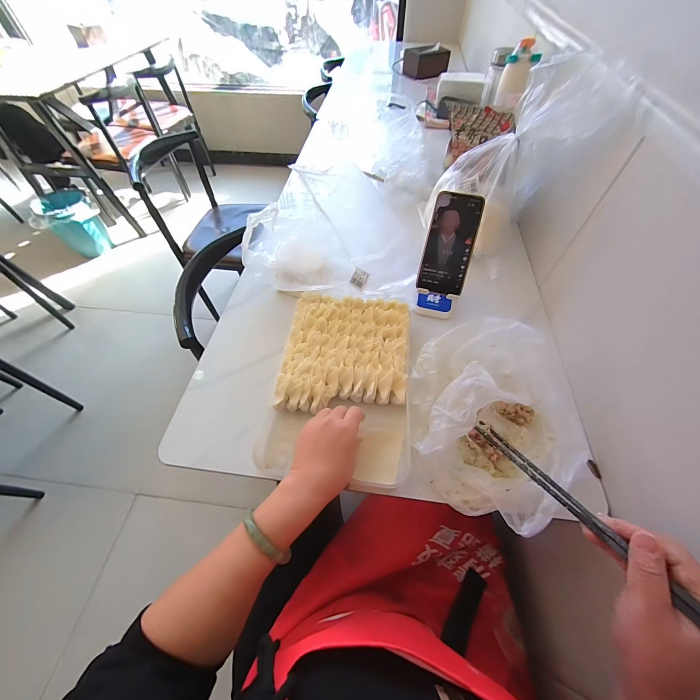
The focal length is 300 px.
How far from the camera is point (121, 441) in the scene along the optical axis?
4.348ft

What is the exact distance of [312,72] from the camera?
2027 millimetres

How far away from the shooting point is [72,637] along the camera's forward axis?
2.620 ft

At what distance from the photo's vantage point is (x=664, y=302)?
340 mm

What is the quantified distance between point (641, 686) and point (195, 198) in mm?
2515

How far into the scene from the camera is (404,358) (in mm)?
451

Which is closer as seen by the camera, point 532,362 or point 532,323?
point 532,362

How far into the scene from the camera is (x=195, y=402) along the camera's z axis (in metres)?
0.458

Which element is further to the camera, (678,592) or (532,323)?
(532,323)

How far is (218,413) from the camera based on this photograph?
46.8 cm

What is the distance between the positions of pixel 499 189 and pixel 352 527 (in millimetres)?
684

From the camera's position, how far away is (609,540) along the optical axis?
10.15 inches

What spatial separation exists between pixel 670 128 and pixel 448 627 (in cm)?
65.5

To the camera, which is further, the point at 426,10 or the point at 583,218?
the point at 426,10

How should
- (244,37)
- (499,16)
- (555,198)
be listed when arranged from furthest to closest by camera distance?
(244,37) > (499,16) > (555,198)

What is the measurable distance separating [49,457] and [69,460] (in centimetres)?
6.4

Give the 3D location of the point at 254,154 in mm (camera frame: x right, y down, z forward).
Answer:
(-726, -1489, 2246)

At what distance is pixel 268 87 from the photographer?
202.2 cm

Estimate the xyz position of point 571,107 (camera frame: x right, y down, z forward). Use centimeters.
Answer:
(32.4, -35.5, 43.3)

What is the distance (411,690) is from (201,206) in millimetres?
2395

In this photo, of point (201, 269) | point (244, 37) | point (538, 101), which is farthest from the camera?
point (244, 37)

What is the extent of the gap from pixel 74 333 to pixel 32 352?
17.1 centimetres

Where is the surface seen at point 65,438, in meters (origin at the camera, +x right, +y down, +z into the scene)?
(-1.150, 0.358, 1.193)
